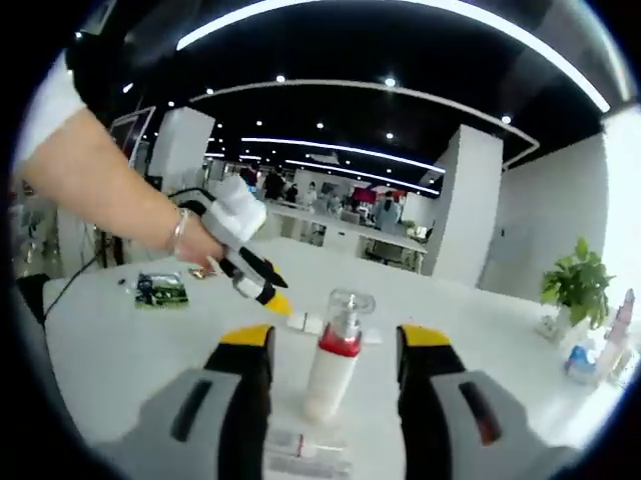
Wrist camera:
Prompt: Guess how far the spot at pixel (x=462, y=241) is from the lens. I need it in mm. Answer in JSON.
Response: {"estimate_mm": 2292}

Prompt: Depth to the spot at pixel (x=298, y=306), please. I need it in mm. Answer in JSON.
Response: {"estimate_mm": 450}

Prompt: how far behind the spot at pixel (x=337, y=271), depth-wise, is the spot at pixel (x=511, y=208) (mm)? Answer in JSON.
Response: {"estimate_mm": 1540}

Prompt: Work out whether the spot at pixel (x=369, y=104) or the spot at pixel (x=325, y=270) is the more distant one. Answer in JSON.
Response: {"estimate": "spot at pixel (x=369, y=104)"}

